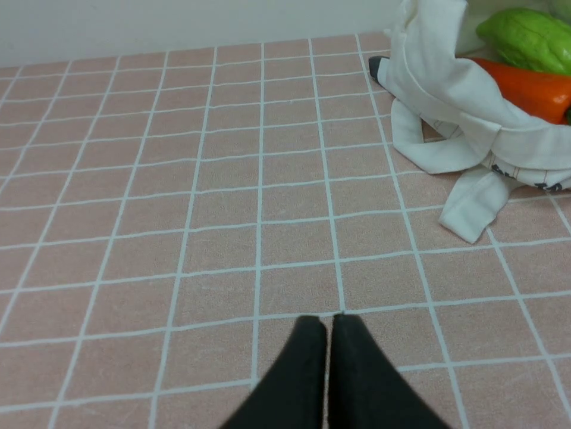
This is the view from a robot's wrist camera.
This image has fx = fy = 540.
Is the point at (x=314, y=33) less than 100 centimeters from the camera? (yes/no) yes
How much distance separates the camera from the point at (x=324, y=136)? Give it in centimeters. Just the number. 41.8
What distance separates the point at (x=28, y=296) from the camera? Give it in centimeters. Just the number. 32.4
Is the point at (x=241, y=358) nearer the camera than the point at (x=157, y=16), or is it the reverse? point at (x=241, y=358)
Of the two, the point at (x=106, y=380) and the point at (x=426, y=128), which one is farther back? point at (x=426, y=128)
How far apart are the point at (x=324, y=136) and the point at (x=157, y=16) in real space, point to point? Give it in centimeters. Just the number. 23.1
